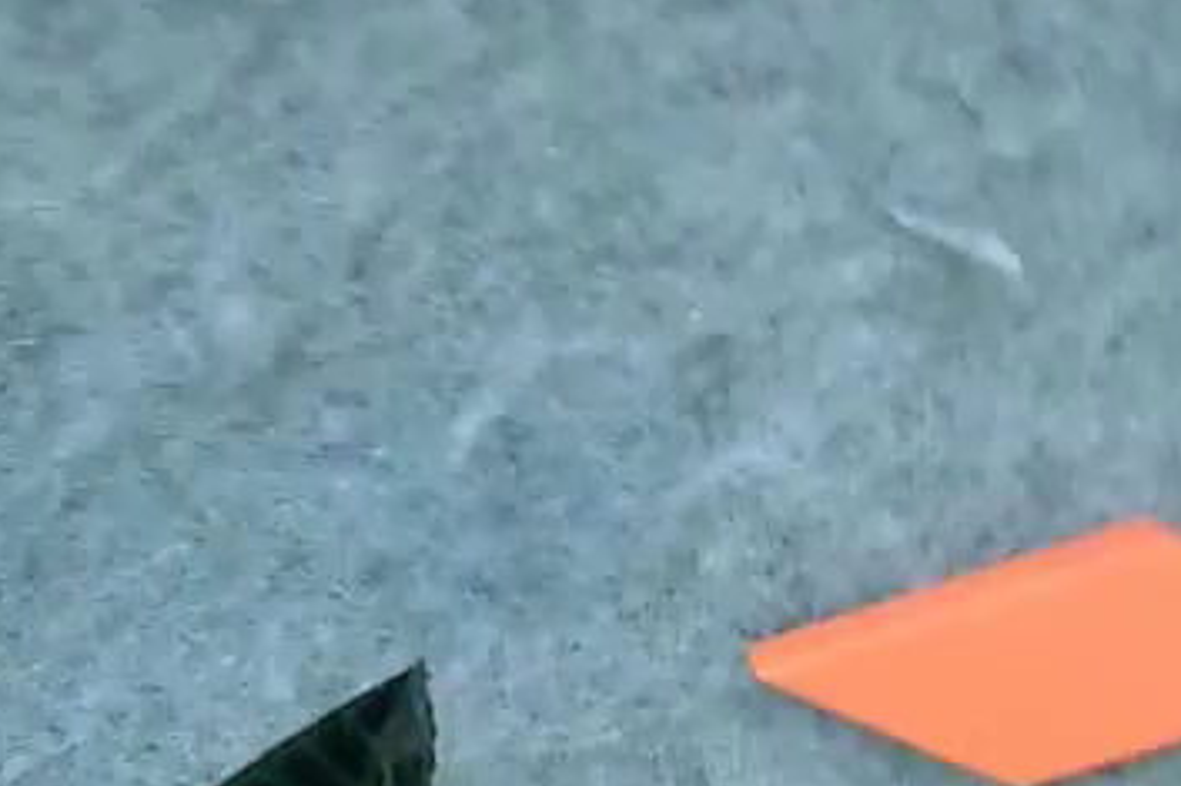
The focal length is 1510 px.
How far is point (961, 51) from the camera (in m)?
0.161
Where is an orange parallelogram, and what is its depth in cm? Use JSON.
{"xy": [1092, 653], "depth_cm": 16.9}
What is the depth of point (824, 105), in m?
0.164
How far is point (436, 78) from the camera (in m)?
0.167
